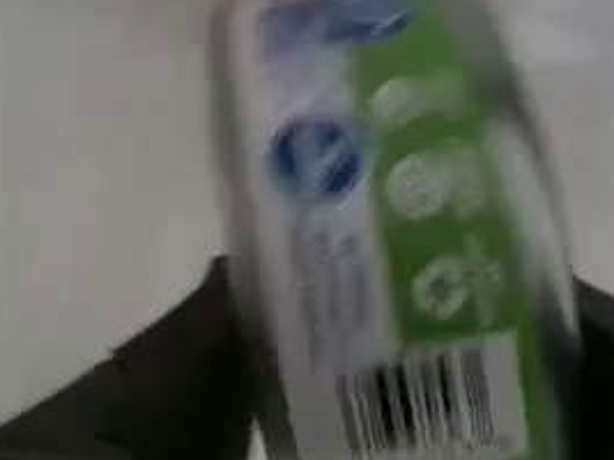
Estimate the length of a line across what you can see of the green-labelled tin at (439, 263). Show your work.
Actual size: about 3.6 cm
Endpoints: (238, 297), (566, 243)
Size in the image = sqrt((566 - 238)^2 + (297 - 243)^2) = 332 px
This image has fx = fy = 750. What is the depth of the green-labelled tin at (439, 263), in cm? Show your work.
Depth = focal length * actual size / size in the image = 750 * 3.6 / 332 = 8.1 cm
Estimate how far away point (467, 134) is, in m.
0.08
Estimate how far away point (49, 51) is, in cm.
13.9
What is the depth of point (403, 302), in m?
0.08
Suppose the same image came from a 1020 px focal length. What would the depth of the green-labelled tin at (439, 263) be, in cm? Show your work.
Depth = focal length * actual size / size in the image = 1020 * 3.6 / 332 = 11.1 cm
